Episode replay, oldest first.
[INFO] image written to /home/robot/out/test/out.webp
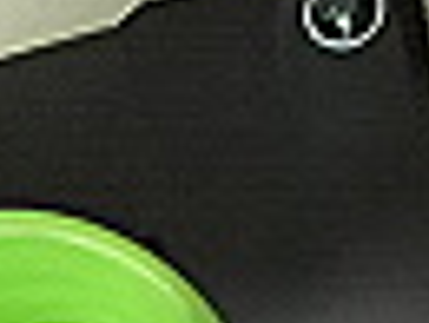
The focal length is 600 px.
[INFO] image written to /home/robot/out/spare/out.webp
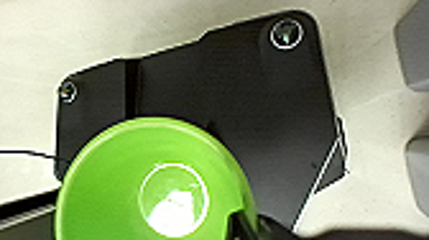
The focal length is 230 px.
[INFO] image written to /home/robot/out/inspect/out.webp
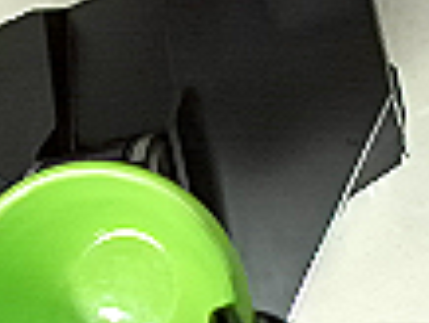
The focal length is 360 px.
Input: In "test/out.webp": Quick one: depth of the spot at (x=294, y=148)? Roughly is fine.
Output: Approximately 423 mm.
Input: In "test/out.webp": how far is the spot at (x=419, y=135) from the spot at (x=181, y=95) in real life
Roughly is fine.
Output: Approximately 167 mm.
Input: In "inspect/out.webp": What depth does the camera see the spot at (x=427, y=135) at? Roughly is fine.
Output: Approximately 633 mm.
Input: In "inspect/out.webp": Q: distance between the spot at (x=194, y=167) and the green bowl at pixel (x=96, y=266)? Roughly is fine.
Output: Approximately 241 mm.
